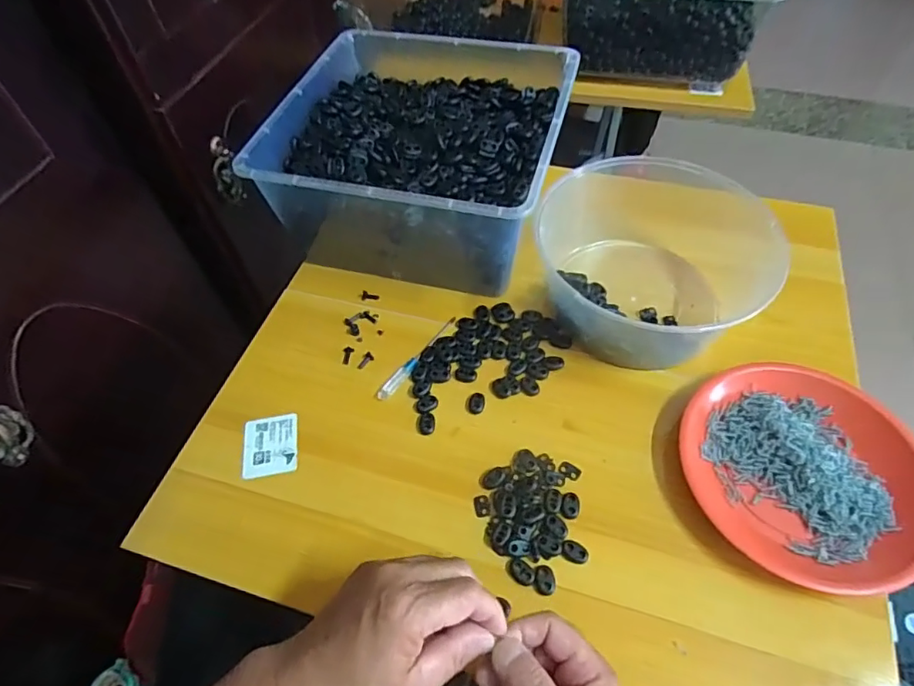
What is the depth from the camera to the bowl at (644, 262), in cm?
53.5
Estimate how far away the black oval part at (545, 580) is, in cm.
41.2
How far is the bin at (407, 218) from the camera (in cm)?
62.6
